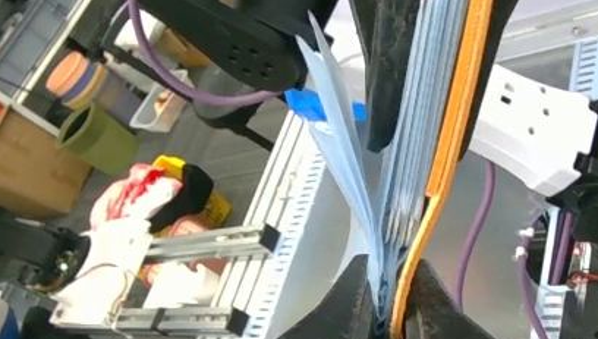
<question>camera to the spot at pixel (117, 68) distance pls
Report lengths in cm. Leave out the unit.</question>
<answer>356.3</answer>
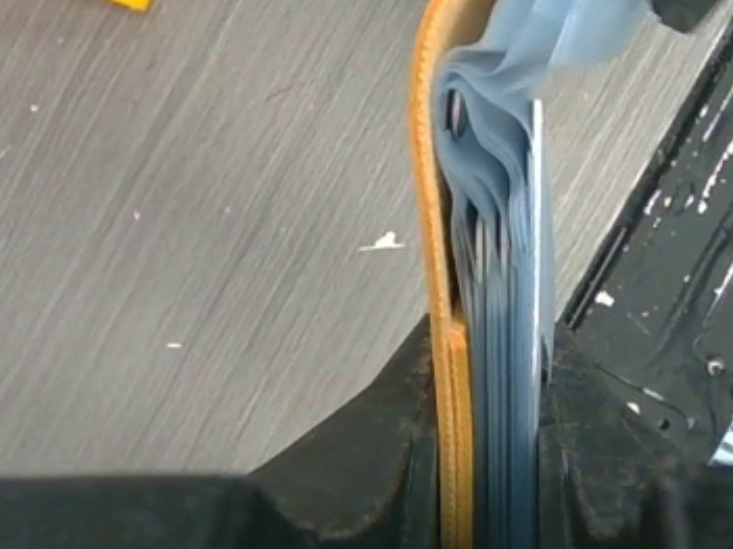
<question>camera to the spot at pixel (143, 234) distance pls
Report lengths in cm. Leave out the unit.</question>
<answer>48.1</answer>
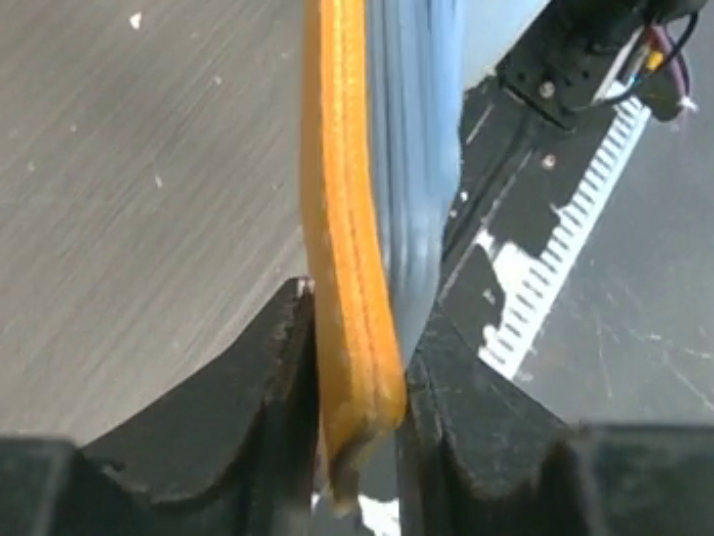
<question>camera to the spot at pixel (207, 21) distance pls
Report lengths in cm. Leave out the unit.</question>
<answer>56.0</answer>
